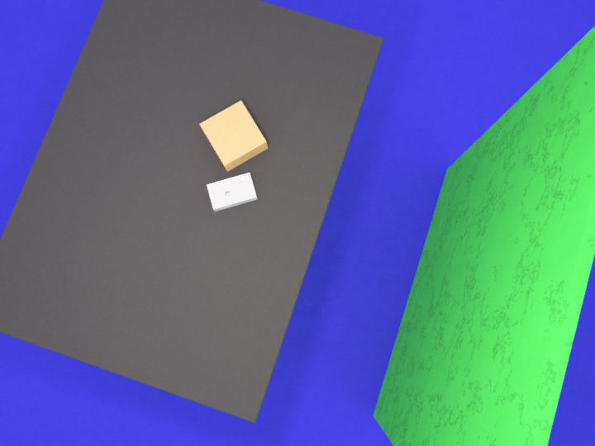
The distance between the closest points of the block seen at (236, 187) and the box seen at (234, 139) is 2.0 centimeters.
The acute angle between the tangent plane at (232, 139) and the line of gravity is 90°.
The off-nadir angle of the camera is 9°.
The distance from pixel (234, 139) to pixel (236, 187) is 9.3 centimeters.
